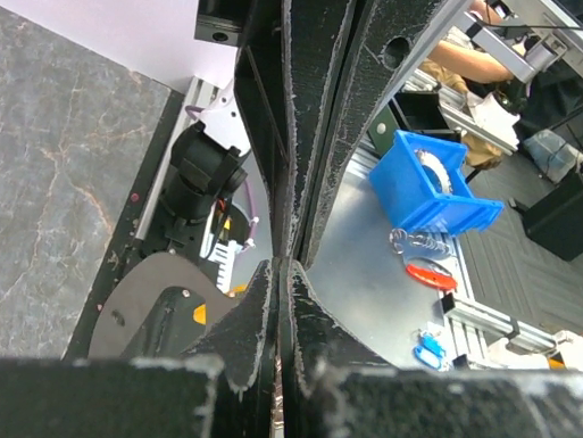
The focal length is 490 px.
Measured from the camera, the spot at (429, 282) is 83.9 cm away.
The distance from the spot at (24, 8) to the spot at (31, 325) is 53.5 cm.
The spot at (429, 282) lies at a distance from the spot at (456, 85) of about 83.1 cm.
